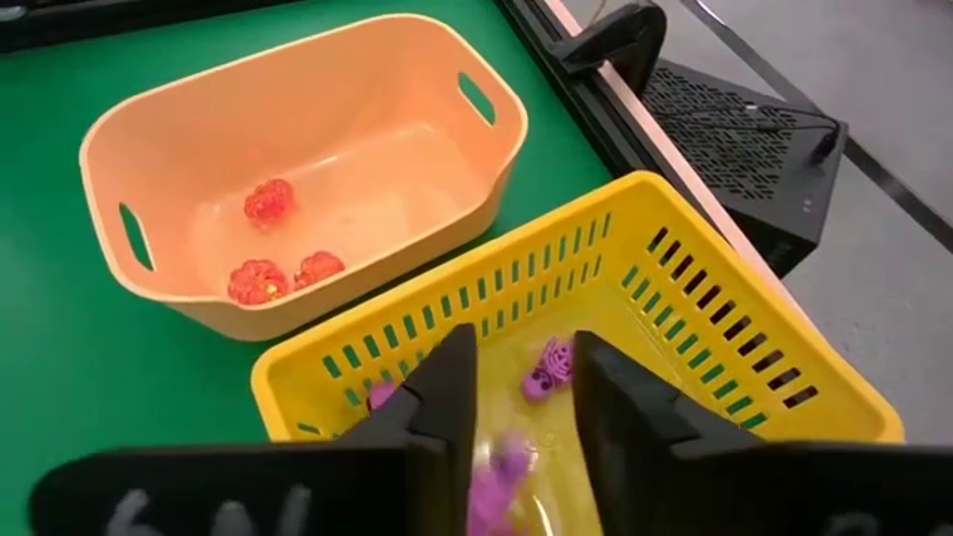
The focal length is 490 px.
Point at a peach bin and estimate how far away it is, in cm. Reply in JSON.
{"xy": [300, 91], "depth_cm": 22.1}
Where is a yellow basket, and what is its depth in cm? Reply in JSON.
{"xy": [715, 320], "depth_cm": 17.7}
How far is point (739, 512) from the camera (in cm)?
4.7
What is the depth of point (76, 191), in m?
0.246
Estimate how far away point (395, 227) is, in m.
0.238
